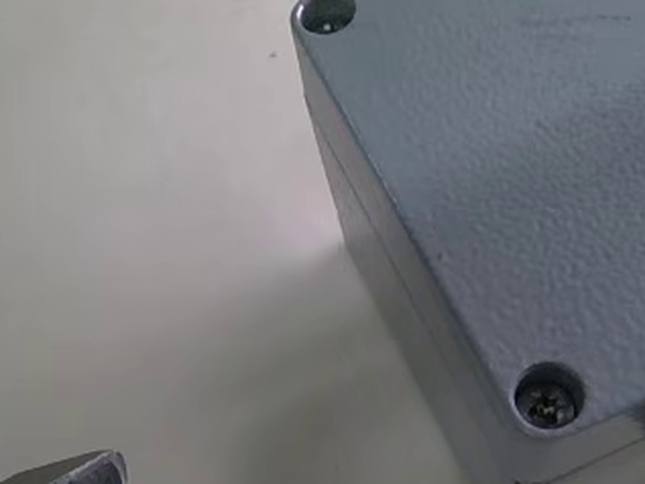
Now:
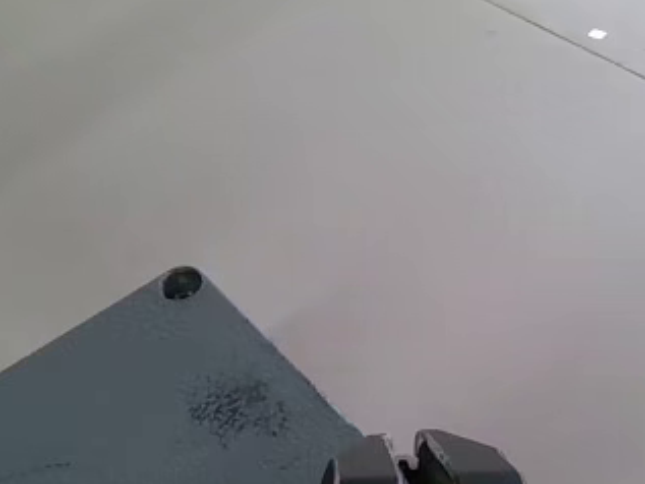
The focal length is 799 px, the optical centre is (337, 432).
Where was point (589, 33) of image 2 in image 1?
out of view
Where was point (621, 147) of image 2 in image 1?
out of view
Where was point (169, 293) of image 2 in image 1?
out of view
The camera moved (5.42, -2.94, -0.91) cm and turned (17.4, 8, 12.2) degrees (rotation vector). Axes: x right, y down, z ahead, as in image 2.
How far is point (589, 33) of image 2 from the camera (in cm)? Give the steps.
Same point in image 1: out of view, so can't triangulate
Depth by eye: about 26.9 cm
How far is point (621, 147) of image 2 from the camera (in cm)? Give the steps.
Same point in image 1: out of view, so can't triangulate
Depth by eye: about 23.3 cm
